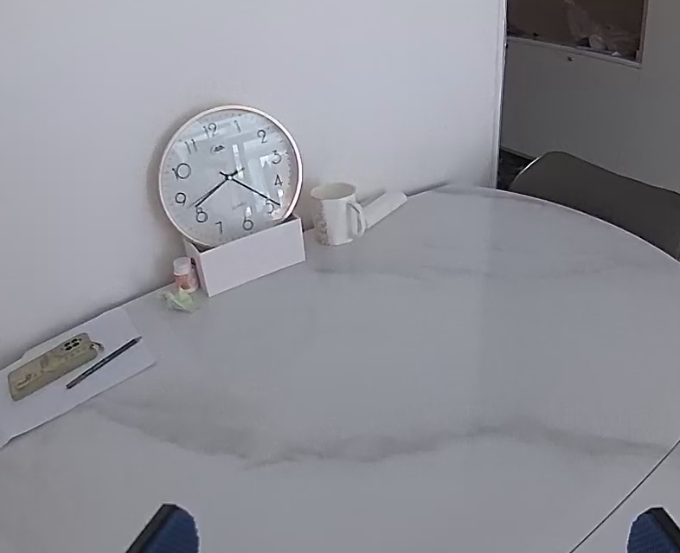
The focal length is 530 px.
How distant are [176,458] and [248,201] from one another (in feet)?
1.54

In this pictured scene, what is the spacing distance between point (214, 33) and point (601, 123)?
1.99 metres

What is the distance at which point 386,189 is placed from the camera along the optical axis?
1149 mm

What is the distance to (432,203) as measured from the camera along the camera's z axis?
44.27 inches

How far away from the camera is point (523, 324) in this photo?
735mm

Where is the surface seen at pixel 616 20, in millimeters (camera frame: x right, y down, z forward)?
(1242, -1301, 2072)

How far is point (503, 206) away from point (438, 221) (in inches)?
6.65

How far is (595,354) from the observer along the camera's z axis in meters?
0.67

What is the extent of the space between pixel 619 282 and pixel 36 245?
38.72 inches

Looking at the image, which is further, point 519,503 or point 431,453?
point 431,453

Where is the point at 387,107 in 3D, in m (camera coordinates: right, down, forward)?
(0.089, -0.354, 1.059)

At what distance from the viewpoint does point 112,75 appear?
0.74m

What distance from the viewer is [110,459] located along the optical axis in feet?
1.90

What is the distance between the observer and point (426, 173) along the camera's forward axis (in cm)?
119.0

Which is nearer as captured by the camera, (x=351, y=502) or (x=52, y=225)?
(x=351, y=502)

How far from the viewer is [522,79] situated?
2512 millimetres

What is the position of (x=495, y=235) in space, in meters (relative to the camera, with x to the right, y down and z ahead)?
(0.295, -0.084, 0.981)

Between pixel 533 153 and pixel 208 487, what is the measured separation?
2.53 meters

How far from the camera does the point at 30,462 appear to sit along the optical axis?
0.58 m

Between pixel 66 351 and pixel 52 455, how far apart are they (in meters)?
0.21

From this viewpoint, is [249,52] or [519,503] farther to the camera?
[249,52]

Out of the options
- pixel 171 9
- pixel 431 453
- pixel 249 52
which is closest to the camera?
pixel 431 453

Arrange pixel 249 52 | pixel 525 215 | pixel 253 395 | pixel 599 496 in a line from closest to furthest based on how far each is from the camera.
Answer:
pixel 599 496 → pixel 253 395 → pixel 249 52 → pixel 525 215
